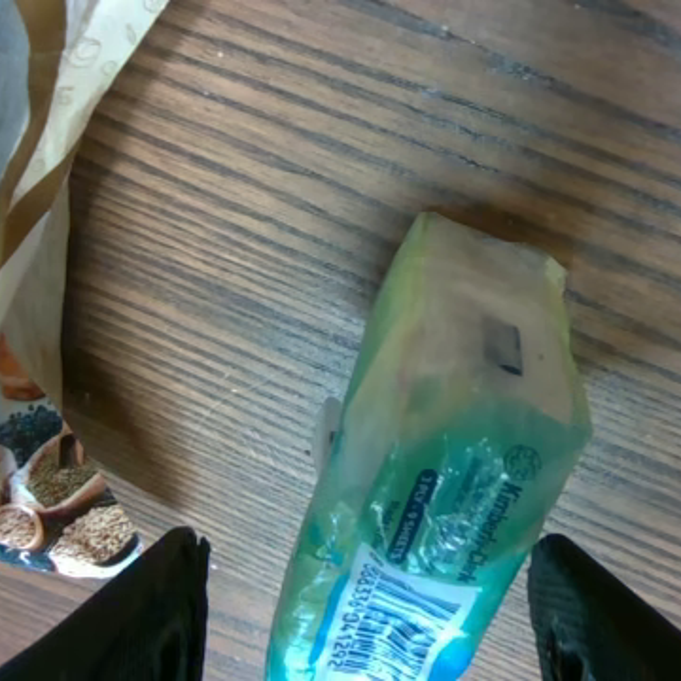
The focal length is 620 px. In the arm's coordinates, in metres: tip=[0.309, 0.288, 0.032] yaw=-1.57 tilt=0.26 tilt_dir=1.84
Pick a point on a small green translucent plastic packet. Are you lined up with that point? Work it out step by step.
Small green translucent plastic packet: pixel (460, 436)
Where the gripper would land: (385, 563)
Offset right in the picture: about 0.011 m
Offset up in the picture: about 0.033 m
Picture right, in the arm's axes = (cos(yaw), sin(yaw)) = (cos(-1.57), sin(-1.57)) = (0.001, -1.000)
Picture up, in the arm's axes = (-sin(yaw), cos(yaw)) = (1.000, 0.001)
Move = offset right * picture right + offset up * picture up = 0.011 * (0.001, -1.000) + 0.033 * (1.000, 0.001) = (0.033, -0.011) m
Goal = tip + move = (0.309, 0.288) + (0.033, -0.011) = (0.342, 0.277) m
Length of the move = sqrt(0.033^2 + (-0.011)^2) = 0.035 m
Lined up (within 0.02 m)? 0.035 >= 0.02, so no
